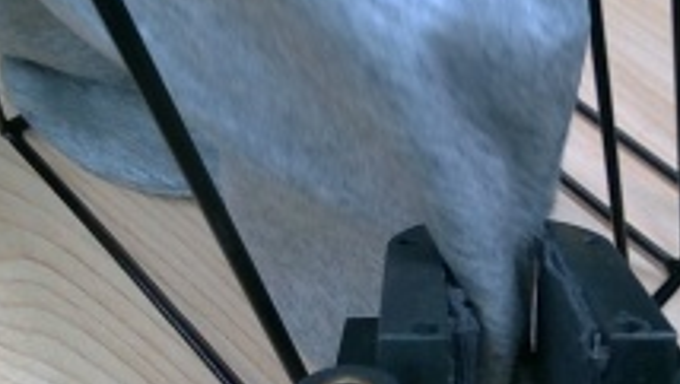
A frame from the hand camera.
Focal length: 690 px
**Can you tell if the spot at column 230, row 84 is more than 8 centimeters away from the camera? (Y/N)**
Y

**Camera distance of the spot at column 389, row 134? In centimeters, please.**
About 8.9 centimeters

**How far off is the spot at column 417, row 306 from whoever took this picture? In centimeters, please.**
About 8.0 centimeters

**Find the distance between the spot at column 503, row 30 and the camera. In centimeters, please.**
About 8.1 centimeters

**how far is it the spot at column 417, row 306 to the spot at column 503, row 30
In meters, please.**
About 0.034 meters

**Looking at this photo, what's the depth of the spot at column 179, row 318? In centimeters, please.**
About 20.6 centimeters

